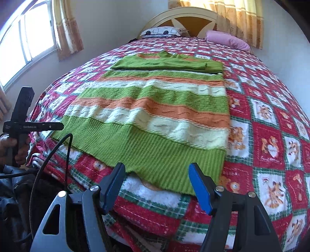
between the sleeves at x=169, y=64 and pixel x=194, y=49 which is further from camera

I'd go with pixel x=194, y=49.

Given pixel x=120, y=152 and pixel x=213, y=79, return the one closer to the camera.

The closer one is pixel x=120, y=152.

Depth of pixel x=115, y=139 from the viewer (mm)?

Pixel x=115, y=139 sits about 189 mm away.

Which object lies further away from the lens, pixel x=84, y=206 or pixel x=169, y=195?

Pixel x=169, y=195, by depth.

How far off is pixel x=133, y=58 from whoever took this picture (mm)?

It's 460 mm away.

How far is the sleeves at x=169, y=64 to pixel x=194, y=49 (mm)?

Just about 466 mm.

